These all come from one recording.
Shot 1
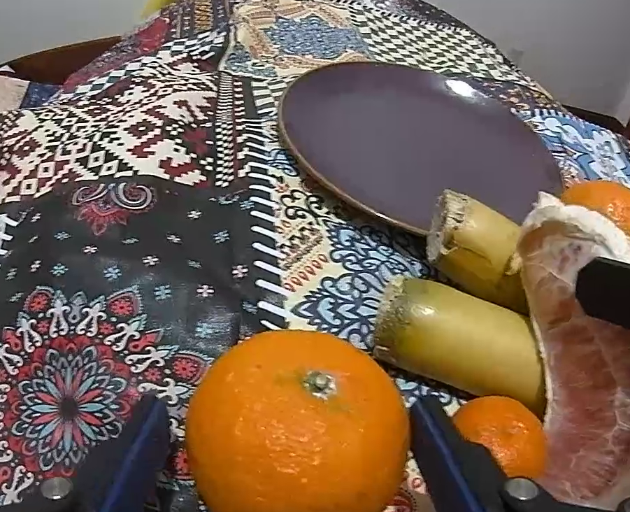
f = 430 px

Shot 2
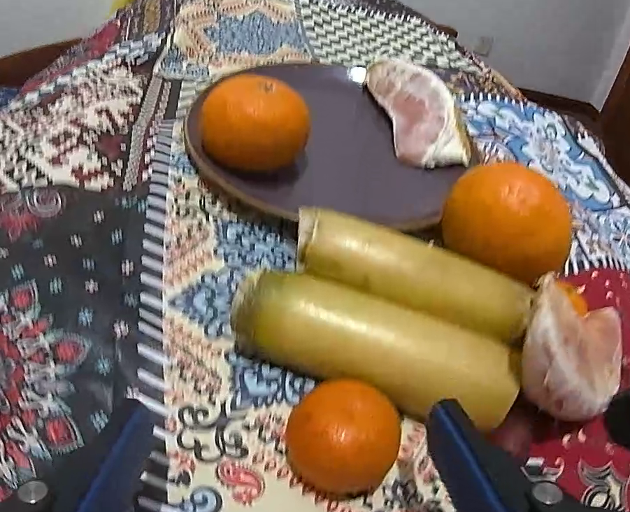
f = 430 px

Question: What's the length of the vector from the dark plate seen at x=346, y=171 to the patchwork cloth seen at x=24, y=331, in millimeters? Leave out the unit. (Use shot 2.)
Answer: 201

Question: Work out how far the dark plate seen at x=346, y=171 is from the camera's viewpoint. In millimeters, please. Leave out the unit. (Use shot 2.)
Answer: 266

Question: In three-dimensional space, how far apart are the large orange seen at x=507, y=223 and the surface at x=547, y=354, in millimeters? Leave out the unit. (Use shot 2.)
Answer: 67

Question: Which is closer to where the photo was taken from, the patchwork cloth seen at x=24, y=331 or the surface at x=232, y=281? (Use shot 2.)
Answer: patchwork cloth seen at x=24, y=331

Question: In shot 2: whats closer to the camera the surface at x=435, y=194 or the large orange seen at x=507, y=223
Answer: large orange seen at x=507, y=223

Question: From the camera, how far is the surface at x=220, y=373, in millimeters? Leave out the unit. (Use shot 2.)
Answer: 157

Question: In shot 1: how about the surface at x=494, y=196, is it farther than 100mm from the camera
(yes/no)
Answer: Yes.

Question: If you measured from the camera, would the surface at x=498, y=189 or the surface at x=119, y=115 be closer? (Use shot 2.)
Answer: surface at x=498, y=189

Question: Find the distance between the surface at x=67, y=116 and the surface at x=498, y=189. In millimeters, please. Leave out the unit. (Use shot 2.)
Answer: 275

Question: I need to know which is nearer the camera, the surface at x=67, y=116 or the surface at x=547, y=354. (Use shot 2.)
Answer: surface at x=547, y=354

